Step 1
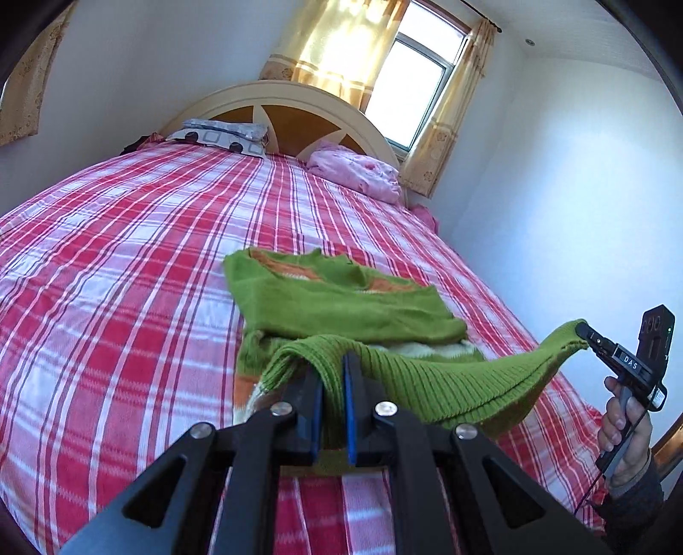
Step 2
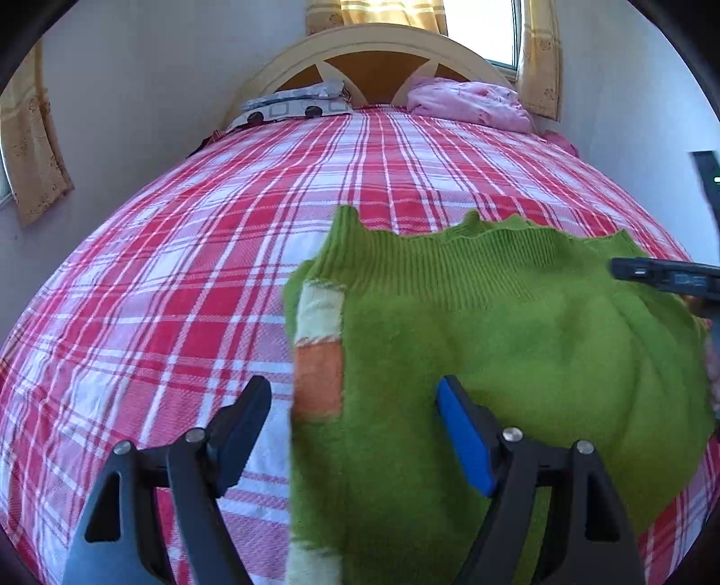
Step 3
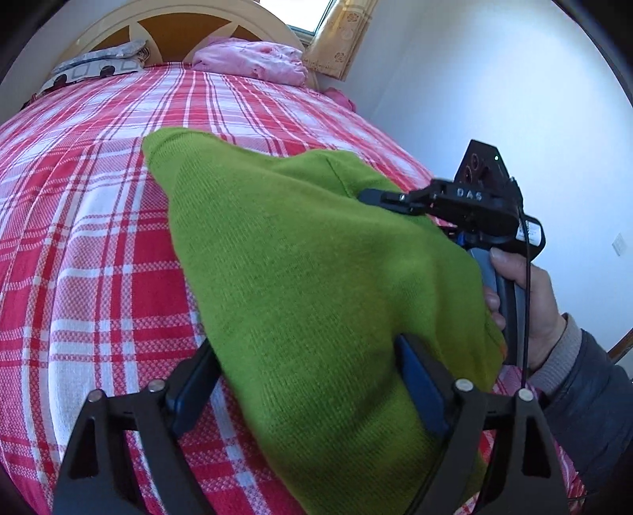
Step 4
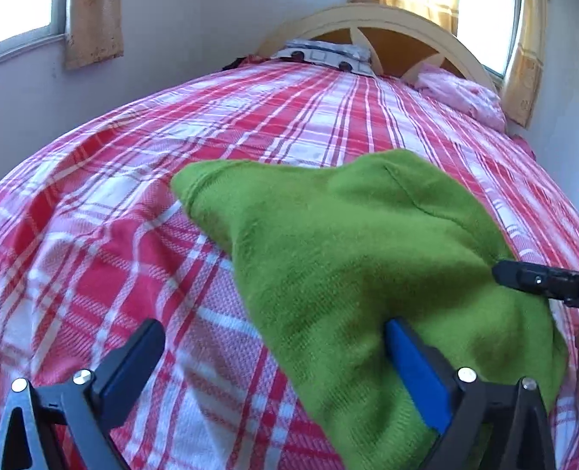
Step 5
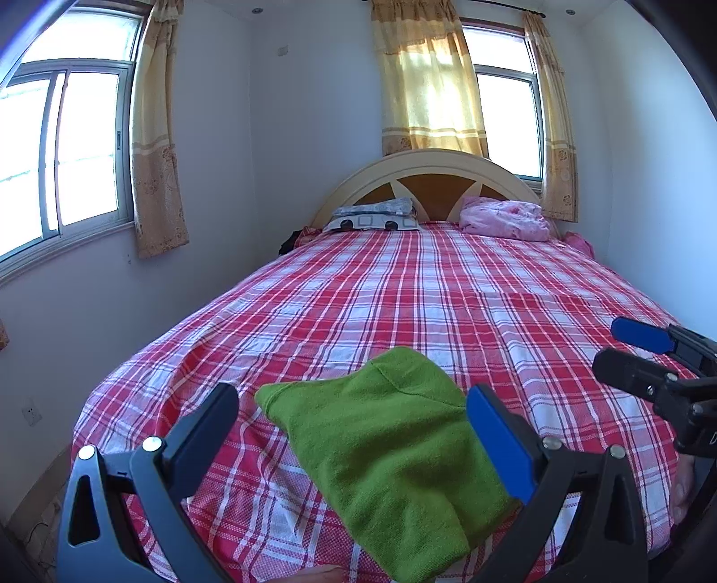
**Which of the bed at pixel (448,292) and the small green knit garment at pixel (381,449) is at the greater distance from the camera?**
The bed.

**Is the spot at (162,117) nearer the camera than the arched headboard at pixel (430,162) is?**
Yes.

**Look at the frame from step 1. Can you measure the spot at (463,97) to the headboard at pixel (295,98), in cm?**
125.9 cm.

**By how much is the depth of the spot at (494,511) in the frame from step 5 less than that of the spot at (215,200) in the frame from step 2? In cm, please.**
18.9 cm.

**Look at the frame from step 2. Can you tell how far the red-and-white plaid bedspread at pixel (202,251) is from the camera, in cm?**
25.0 cm.

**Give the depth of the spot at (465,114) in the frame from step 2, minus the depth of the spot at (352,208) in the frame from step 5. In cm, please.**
-81.8 cm.

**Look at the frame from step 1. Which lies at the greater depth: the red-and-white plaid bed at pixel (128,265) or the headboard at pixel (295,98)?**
The headboard.

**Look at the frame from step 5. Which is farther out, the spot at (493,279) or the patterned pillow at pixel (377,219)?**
The patterned pillow at pixel (377,219).

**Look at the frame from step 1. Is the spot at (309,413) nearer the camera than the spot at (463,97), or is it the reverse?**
The spot at (309,413).

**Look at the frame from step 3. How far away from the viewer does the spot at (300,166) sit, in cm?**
18.8 cm.

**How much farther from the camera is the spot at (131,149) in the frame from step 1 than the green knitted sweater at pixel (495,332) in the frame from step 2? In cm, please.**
92.4 cm.

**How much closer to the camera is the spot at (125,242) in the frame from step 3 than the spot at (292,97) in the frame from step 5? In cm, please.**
158.8 cm.

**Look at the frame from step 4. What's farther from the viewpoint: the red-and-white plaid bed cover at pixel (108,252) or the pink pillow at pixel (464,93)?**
The pink pillow.

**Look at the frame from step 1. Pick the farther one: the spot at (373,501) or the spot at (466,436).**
The spot at (373,501).

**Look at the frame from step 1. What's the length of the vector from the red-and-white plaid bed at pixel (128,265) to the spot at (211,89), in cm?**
173.0 cm.

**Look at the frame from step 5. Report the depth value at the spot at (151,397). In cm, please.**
33.8 cm.

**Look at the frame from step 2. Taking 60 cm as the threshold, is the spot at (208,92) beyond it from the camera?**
Yes.

